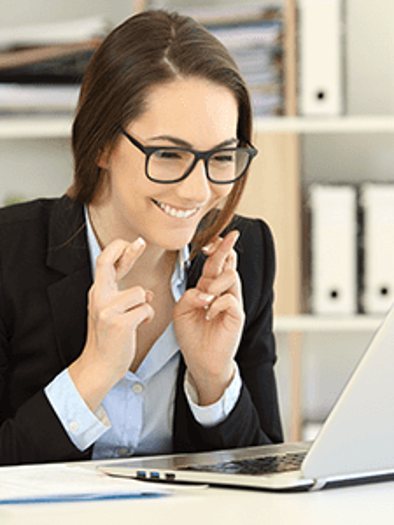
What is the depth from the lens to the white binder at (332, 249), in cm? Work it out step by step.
Opposite edges: (333, 185), (332, 315)
Real size across the view: about 32.4 cm
Size in pixels = sqrt((333 - 332)^2 + (315 - 185)^2) = 130 px
Focal length: about 1930 px
Depth = focal length * real size / size in pixels = 1930 * 32.4 / 130 = 481.0 cm
